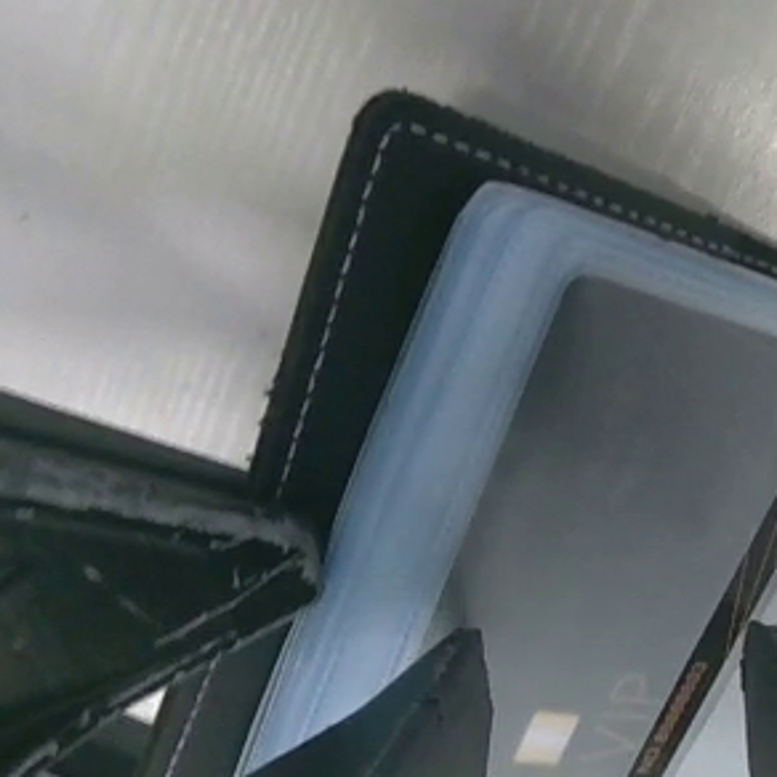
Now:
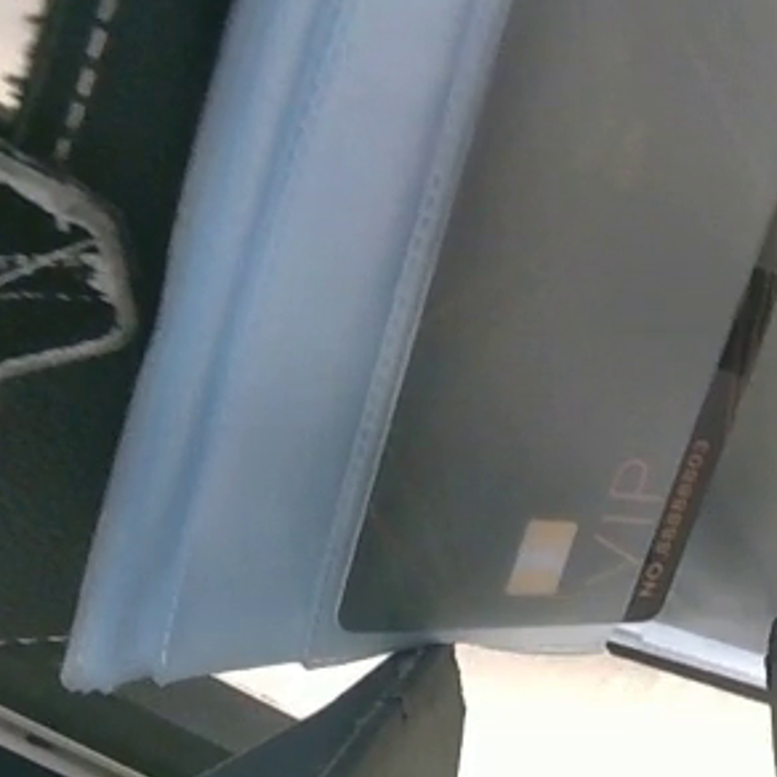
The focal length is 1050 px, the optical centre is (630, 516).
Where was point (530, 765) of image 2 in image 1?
out of view
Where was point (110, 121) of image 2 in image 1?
moved
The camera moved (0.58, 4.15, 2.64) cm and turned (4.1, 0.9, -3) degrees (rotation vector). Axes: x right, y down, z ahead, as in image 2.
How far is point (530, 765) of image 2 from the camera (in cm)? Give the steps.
Match in image 1: out of view, so can't triangulate
Depth: about 18.0 cm
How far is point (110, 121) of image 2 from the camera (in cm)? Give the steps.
Match in image 1: it moved, so can't triangulate
Depth: about 8.5 cm
